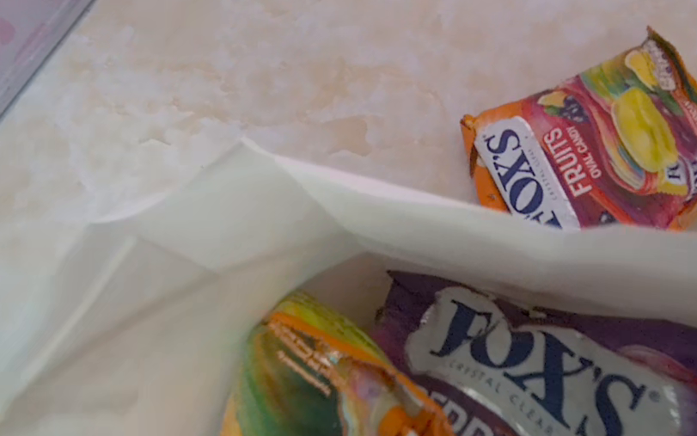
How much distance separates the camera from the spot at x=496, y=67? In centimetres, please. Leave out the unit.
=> 39.7
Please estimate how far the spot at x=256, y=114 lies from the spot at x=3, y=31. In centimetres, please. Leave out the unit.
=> 28.6
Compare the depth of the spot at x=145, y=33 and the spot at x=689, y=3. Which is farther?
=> spot at x=145, y=33
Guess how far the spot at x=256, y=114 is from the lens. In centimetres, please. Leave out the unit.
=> 43.6
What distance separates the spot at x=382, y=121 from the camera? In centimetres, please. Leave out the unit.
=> 40.7
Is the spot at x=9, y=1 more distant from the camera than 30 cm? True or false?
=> true
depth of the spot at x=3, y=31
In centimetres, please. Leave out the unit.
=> 55.4
